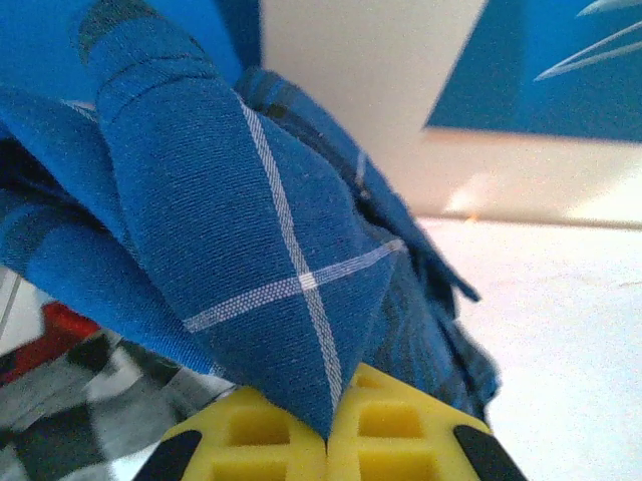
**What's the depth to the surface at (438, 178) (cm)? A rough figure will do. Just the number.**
37

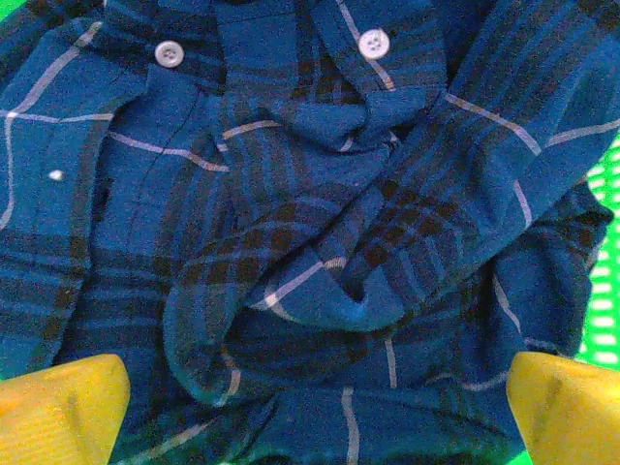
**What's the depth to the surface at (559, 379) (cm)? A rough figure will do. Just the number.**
8

